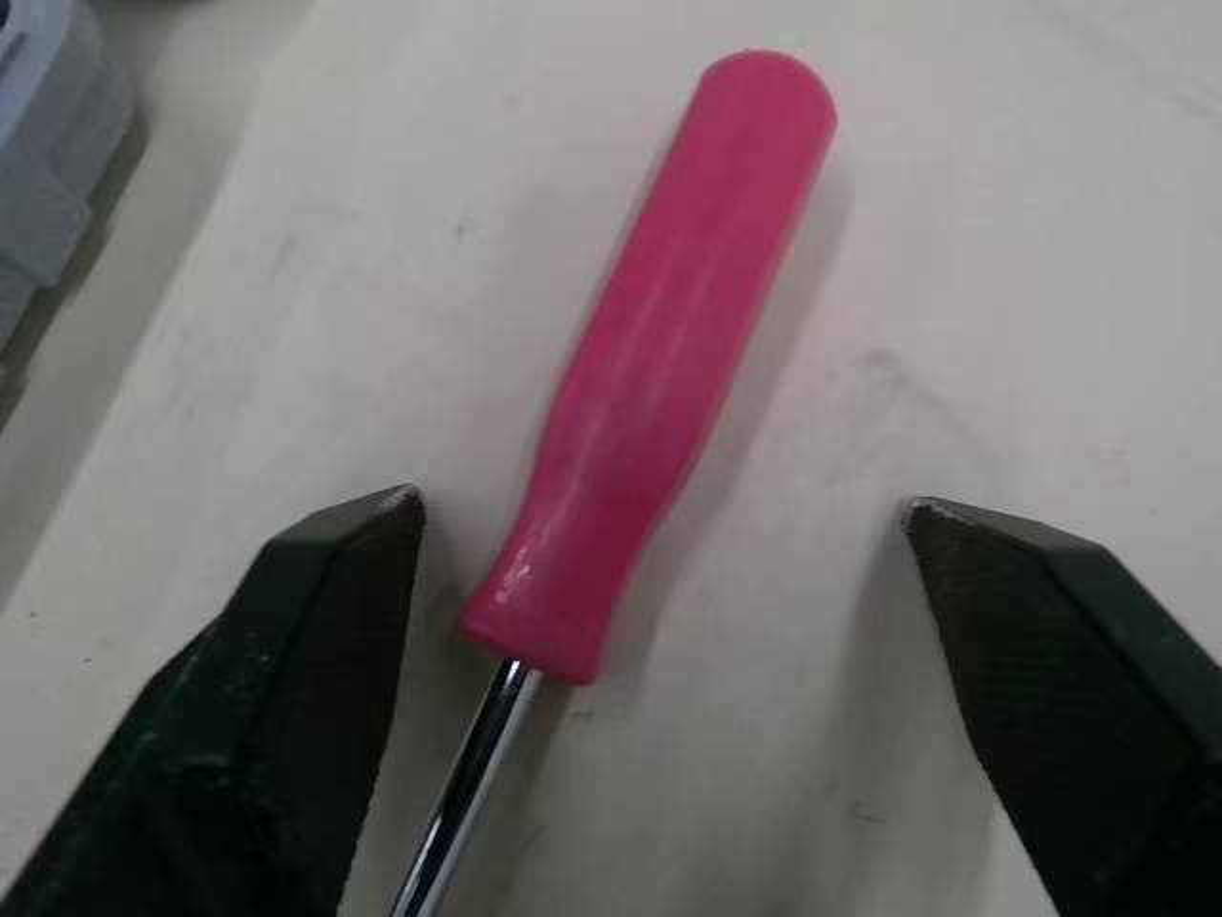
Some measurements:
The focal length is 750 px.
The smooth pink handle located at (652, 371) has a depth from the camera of 8.9 cm.
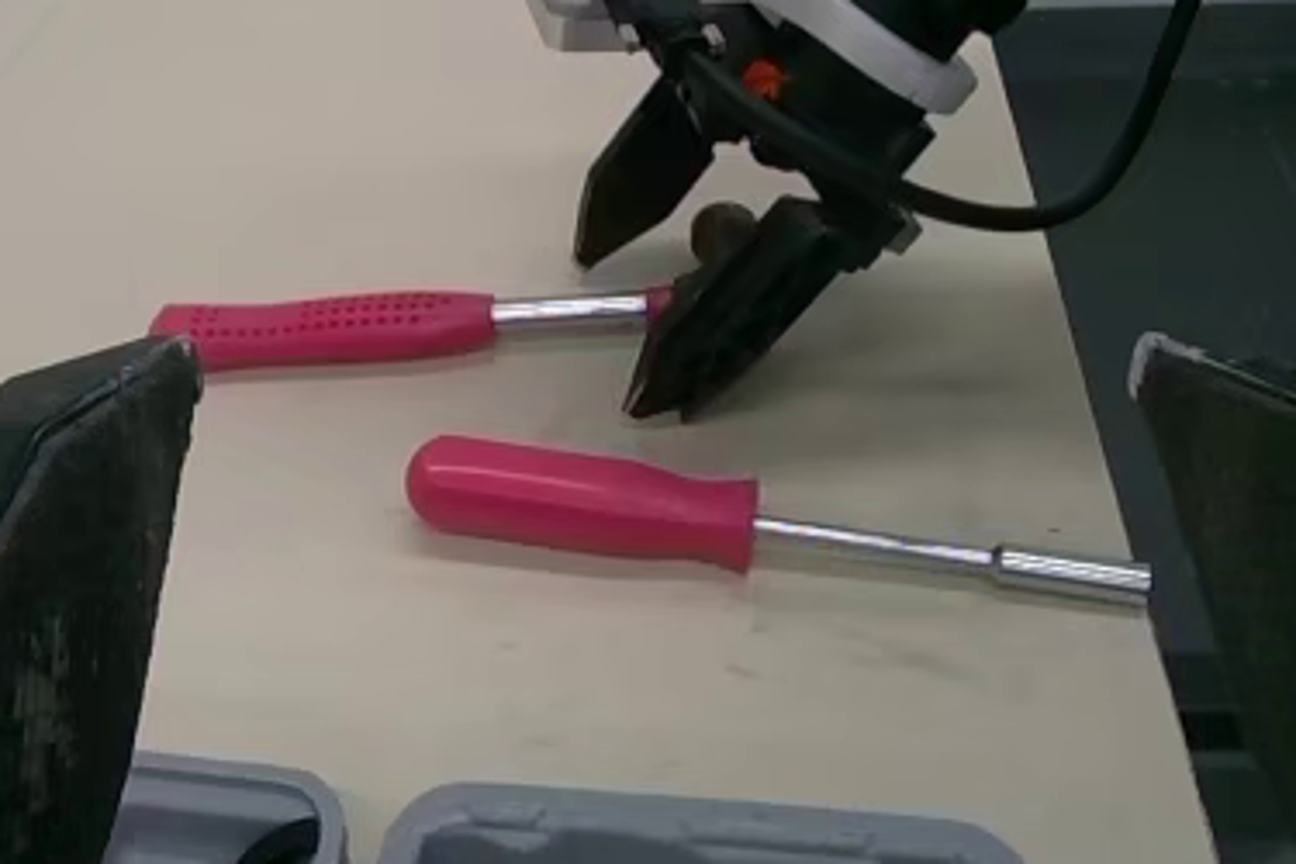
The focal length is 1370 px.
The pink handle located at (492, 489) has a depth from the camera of 32.3 cm.
